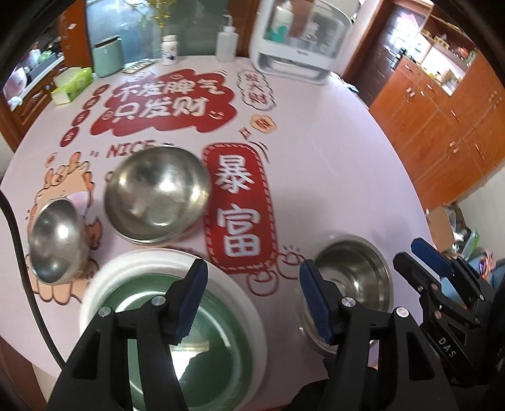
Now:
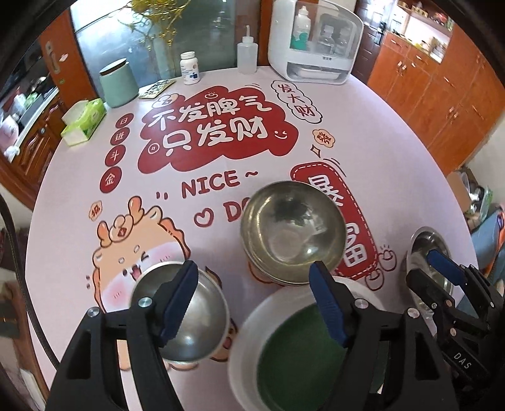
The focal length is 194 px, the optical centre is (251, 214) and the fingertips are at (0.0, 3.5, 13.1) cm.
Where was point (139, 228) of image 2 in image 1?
[70, 177]
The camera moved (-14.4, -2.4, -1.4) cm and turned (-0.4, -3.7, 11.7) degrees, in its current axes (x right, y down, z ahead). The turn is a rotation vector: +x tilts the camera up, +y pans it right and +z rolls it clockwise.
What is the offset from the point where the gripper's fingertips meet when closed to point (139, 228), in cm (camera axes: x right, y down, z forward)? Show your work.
In image 1: (70, 177)
Lens distortion: too large to triangulate
Depth by eye ≈ 26.2 cm
Right of the camera ≈ -17.0 cm
Down from the camera ≈ 2.1 cm
From the fingertips = (right, down, depth) − fingertips = (-17.0, 2.1, 26.2) − (0.0, 3.5, 13.1) = (-17.0, -1.4, 13.1) cm
Between the fingers? no
